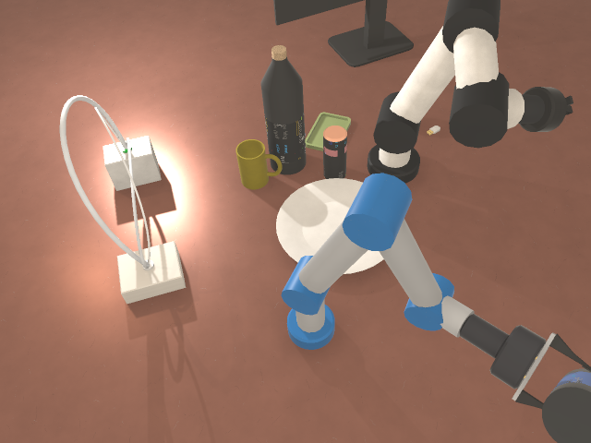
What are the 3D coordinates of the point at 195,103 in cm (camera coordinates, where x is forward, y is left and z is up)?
(145.3, 27.7, 32.5)

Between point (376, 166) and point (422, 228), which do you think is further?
point (376, 166)

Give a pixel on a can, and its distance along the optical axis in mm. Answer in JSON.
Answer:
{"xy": [334, 152], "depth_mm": 1159}

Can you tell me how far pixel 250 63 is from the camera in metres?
1.56

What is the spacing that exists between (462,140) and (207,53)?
0.97 metres

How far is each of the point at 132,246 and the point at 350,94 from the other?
2.340 ft

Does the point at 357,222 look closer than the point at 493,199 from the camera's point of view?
Yes

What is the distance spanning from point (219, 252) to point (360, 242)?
0.52 metres

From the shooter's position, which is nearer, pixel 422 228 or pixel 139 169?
pixel 422 228

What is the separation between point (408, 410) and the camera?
891 mm

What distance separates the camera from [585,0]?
1.69 meters

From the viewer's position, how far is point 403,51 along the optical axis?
5.097 ft

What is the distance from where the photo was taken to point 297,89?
42.92 inches

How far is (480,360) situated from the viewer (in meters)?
0.94

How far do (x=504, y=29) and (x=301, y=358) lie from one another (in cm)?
123.1

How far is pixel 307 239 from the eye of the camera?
1.13 meters

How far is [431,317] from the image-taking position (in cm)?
87.0

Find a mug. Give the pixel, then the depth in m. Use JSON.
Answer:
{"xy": [256, 166], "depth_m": 1.180}

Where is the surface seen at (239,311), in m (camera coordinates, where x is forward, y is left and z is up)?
(1.029, 0.109, -0.176)
